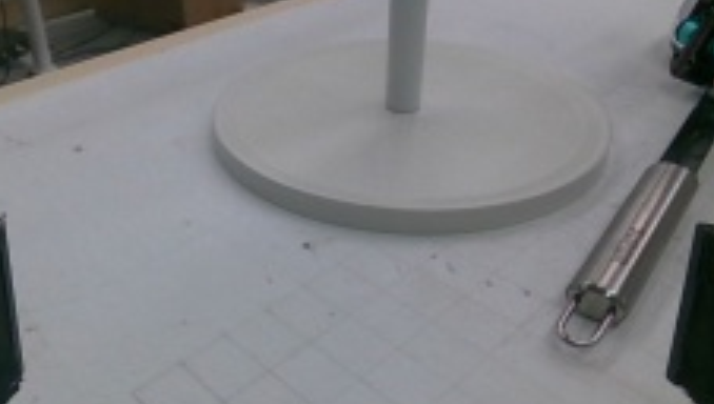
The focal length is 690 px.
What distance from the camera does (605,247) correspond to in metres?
0.28

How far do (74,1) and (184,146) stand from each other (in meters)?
2.45

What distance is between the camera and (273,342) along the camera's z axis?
245 millimetres

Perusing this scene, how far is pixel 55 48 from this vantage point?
2.24 meters

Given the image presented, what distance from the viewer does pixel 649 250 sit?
10.90 inches

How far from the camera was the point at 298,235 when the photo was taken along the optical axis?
30.1 cm

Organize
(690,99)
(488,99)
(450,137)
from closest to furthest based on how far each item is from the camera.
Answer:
(450,137) → (488,99) → (690,99)

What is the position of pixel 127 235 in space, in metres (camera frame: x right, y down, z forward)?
(-0.103, 0.015, 0.298)

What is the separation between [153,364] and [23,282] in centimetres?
7.7

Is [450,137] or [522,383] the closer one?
[522,383]

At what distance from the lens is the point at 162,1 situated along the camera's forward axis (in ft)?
7.39

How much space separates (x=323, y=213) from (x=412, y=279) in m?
0.05

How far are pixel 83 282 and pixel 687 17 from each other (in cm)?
37.5

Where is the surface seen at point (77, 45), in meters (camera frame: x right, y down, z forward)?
(-0.959, -0.536, 2.255)

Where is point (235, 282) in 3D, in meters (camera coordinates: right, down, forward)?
(-0.050, 0.032, 0.272)

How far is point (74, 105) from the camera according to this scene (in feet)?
1.35

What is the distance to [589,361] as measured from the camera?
0.24 m

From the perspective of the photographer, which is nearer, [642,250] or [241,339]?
[241,339]

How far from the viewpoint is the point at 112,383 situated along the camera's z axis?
0.23 metres

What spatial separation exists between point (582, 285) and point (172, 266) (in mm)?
159

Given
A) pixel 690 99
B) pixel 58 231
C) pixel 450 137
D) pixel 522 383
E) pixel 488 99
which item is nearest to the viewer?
pixel 522 383

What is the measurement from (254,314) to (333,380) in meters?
0.04
